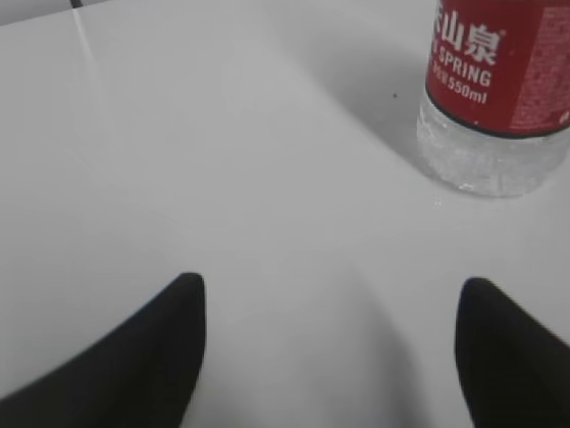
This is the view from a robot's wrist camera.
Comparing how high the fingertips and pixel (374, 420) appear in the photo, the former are higher.
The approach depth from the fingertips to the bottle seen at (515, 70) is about 1.7 inches.
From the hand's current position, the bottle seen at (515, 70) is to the right.
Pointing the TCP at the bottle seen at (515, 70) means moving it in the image up.
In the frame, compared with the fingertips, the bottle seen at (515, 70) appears higher.
